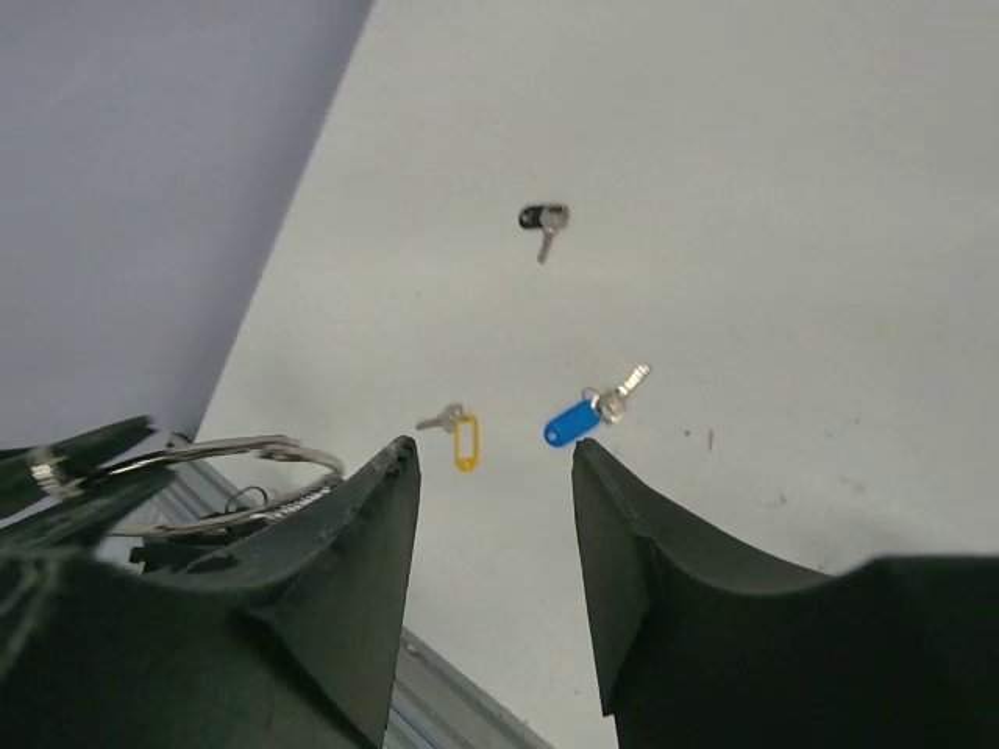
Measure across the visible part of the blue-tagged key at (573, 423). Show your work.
True size ≈ 4.4 cm
Endpoints: (547, 440), (595, 410)
Size in the image = √((595 - 547)² + (440 - 410)²) = 57 px
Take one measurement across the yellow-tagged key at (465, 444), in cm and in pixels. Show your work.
True size ≈ 4.9 cm
Endpoints: (465, 414), (465, 472)
Size in the image = 472 - 414 = 58 px
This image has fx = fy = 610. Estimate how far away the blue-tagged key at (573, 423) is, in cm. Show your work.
Distance = focal length · true size / size in the image = 610 · 4.4 / 57 = 47.1 cm
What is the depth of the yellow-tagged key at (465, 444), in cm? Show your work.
Distance = focal length · true size / size in the image = 610 · 4.9 / 58 = 51.5 cm
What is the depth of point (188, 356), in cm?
79.4
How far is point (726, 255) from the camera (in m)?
0.426
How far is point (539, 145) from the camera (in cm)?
55.6
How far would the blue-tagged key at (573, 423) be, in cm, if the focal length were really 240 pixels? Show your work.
Distance = focal length · true size / size in the image = 240 · 4.4 / 57 = 18.5 cm
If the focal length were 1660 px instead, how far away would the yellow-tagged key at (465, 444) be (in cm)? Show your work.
Distance = focal length · true size / size in the image = 1660 · 4.9 / 58 = 140.2 cm
